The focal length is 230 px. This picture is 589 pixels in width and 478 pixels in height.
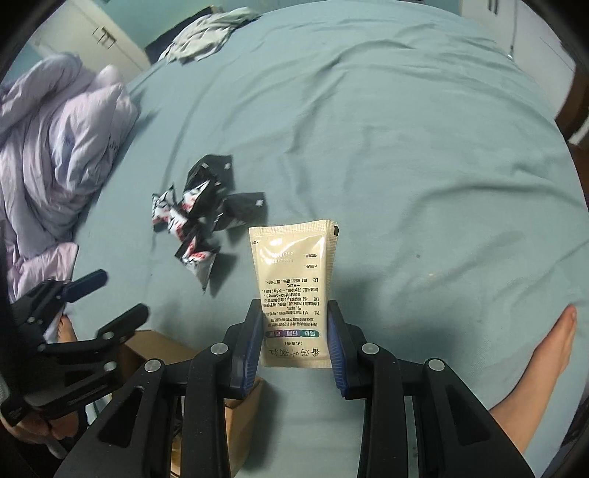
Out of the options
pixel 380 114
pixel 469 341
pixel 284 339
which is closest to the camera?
pixel 284 339

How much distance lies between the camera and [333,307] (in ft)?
0.325

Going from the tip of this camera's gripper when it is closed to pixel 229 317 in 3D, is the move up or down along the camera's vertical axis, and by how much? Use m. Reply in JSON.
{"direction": "down", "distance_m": 0.033}

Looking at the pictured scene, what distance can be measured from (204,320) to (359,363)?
19.8 cm

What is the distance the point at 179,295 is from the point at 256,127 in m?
0.230

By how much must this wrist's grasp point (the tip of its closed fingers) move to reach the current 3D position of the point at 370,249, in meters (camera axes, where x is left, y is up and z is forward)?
(-0.066, 0.036, 0.062)

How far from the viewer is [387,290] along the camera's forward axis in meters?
0.179

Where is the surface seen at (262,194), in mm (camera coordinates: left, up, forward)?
(32, 56, 228)

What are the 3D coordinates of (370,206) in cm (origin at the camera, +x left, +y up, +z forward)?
(-7.0, 3.9, 19.9)

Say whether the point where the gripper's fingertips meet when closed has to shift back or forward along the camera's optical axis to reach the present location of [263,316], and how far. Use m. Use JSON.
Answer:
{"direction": "back", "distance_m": 0.031}

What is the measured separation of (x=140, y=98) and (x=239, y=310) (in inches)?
28.76

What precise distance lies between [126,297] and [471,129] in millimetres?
518

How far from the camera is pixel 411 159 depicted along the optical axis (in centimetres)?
19.6

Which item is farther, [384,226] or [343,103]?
[343,103]

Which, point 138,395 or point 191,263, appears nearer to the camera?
point 138,395

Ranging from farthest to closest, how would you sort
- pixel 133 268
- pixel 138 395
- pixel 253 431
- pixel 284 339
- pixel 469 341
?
pixel 133 268, pixel 253 431, pixel 469 341, pixel 284 339, pixel 138 395

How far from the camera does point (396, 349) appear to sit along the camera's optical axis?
0.166 meters

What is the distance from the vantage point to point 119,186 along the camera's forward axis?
0.346 meters

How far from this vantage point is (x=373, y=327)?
0.176m

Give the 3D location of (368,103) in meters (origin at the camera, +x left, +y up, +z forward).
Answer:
(-0.091, 0.177, 0.225)

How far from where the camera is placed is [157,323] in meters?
0.242

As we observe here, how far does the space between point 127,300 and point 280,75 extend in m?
0.419

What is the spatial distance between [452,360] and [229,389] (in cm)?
18.9

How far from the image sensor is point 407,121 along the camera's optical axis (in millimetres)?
205

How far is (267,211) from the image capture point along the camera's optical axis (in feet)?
0.749

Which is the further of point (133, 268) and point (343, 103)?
point (133, 268)

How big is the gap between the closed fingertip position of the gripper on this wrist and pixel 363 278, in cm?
8.4
